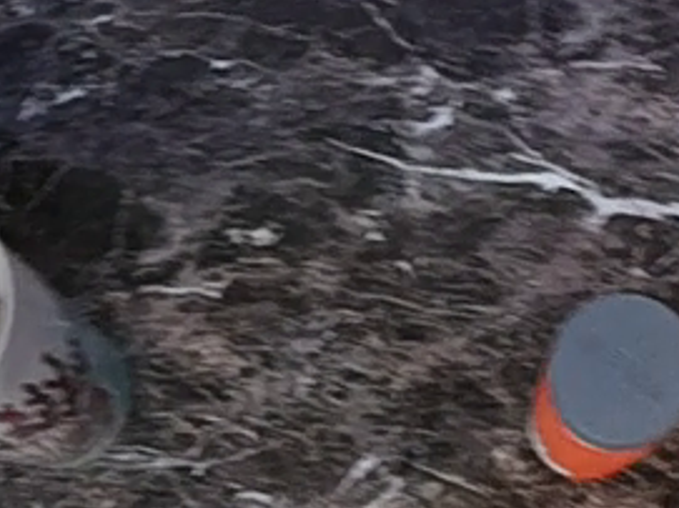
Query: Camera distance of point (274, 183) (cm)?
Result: 44.5 cm
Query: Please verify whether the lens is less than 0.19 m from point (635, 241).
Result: No
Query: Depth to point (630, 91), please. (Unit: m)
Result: 0.427 m
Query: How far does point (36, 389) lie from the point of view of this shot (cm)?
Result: 31.3 cm
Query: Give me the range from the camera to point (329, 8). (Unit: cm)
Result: 47.8 cm
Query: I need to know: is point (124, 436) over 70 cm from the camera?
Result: No
